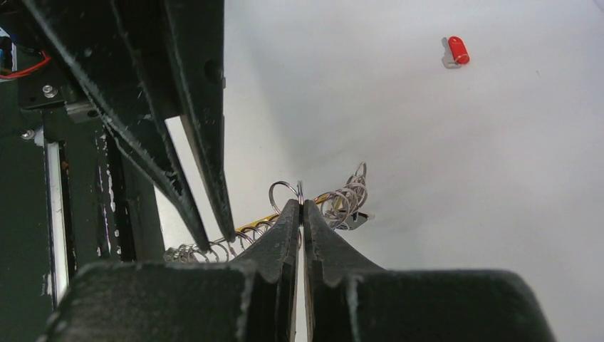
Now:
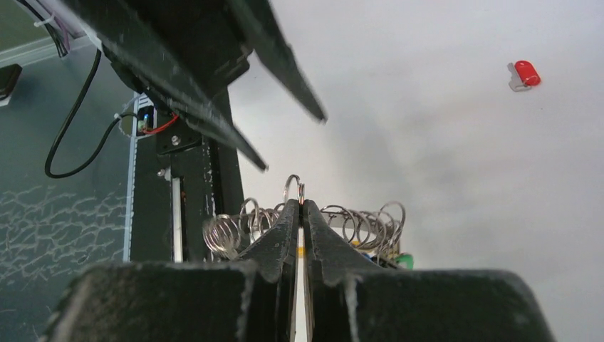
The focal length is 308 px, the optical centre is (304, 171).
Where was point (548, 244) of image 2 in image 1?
[466, 221]
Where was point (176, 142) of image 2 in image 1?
[50, 94]
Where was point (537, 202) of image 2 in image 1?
[459, 182]
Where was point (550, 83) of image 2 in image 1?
[477, 64]
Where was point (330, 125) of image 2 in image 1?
[259, 87]
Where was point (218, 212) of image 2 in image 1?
[116, 189]
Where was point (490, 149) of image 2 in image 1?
[422, 126]
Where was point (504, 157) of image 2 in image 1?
[434, 135]
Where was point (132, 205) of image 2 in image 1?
out of view
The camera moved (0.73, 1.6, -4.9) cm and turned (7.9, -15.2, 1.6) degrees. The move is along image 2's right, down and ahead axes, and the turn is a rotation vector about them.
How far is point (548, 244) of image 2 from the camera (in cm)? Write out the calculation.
Same point in image 1: (466, 221)
Lens distortion: small
Corrected for the turn = (466, 221) rotated by (-7.9, 15.2, -1.6) degrees = (603, 275)
Parallax in x = 603 − 548 = 55 px
Pixels from centre = 603 − 304 = 299 px
Depth = (focal length × move right − pixels from centre × move ahead) / parallax = (308 × 0.73 − 299 × (-4.9)) / 55 = (224.84 − (-1465.1)) / 55 = 1689.94 / 55 = 30.7 cm
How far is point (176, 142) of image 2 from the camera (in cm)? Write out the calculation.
Same point in image 1: (50, 94)
Lens distortion: small
Corrected for the turn = (50, 94) rotated by (-7.9, 15.2, -1.6) degrees = (167, 151)
Parallax in x = 167 − 176 = -9 px, too small to triangulate
Depth by eye ≈ 45.7 cm
